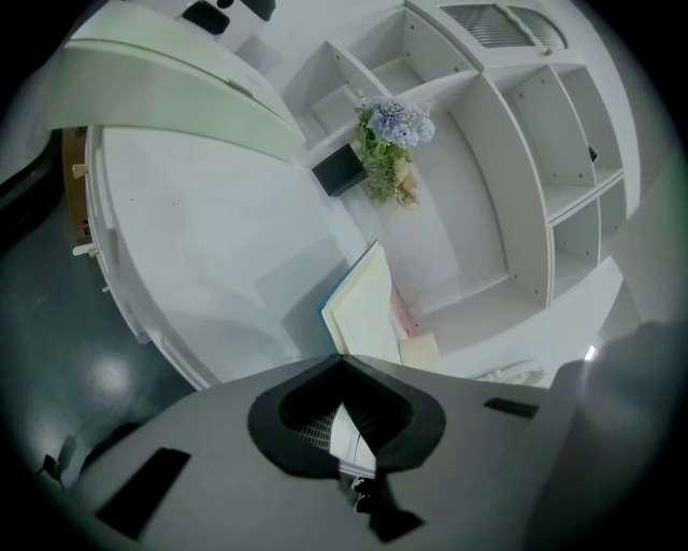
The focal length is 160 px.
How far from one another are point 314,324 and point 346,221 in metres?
0.357

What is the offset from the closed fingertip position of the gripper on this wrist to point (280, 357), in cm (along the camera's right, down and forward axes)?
(-5.4, 0.9, 0.2)

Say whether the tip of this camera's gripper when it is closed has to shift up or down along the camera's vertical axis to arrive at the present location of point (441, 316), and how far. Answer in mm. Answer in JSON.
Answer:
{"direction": "down", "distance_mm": 119}

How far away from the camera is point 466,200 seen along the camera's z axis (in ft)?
1.525

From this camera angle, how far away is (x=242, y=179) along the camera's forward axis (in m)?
0.149

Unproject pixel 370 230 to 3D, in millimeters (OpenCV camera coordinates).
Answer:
(104, -159, 562)

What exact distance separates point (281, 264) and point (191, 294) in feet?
0.292

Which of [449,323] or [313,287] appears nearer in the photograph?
[313,287]

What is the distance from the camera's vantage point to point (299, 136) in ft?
0.705

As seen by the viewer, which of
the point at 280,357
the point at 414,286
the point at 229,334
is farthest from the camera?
the point at 414,286

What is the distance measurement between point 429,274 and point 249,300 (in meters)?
0.642

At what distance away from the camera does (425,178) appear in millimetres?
467

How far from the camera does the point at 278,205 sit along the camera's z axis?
19.4 cm

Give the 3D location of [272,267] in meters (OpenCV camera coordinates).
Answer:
(-0.064, -0.008, 0.146)

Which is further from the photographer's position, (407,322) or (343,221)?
(407,322)

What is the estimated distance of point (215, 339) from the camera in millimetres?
80

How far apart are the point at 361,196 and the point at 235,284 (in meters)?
0.517

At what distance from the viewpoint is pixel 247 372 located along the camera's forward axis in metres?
0.086

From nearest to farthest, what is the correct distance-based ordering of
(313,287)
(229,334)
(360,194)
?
(229,334)
(313,287)
(360,194)

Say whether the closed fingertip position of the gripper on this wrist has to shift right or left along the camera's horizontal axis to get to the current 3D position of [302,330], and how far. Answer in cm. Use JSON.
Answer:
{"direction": "left", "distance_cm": 4.4}

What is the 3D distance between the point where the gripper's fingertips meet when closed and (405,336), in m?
0.422

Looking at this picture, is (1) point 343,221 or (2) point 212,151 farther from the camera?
(1) point 343,221

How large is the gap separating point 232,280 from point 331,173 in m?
0.376

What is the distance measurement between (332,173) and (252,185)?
10.73 inches

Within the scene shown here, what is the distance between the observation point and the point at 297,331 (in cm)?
14.0

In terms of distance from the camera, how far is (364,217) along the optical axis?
0.546 m

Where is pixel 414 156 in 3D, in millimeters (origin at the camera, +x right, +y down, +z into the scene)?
(244, -397, 444)
